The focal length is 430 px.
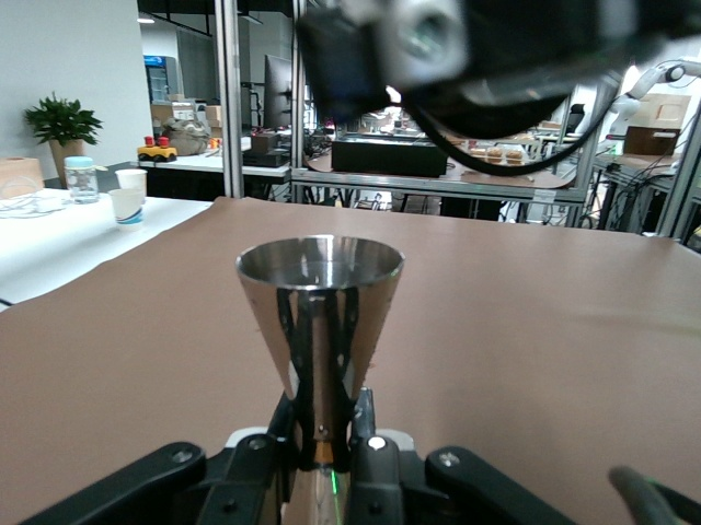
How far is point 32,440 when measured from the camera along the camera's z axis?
1.205 feet

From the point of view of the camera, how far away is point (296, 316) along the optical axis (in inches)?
4.15

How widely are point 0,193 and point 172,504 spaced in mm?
1377

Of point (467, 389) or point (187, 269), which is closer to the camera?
point (467, 389)

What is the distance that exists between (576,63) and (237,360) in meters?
0.440

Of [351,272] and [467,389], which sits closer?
[351,272]

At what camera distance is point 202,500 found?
10.7cm

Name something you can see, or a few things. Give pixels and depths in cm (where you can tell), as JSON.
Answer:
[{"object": "white side table", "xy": [66, 235], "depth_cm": 87.8}, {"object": "jigger", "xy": [319, 328], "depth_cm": 10.7}, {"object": "potted plant", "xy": [61, 120]}]

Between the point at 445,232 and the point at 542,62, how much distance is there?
0.873m

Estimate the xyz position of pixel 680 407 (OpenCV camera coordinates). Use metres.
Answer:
(0.352, 0.151, 0.453)

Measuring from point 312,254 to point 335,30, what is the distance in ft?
0.305

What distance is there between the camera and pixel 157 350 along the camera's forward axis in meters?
0.505

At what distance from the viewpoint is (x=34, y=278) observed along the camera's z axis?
68.2cm

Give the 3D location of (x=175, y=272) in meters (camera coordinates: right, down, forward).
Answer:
(-0.303, 0.010, 0.720)

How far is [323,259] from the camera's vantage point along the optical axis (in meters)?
0.144

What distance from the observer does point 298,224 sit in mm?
1023

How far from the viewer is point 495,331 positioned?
0.585m

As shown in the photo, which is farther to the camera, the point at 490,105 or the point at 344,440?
the point at 490,105
